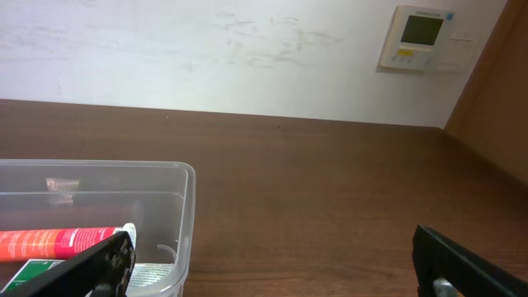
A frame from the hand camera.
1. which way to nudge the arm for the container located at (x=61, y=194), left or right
left
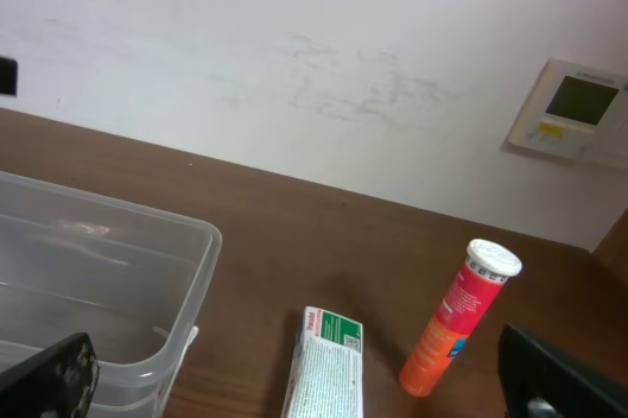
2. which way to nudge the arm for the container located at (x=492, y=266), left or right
right
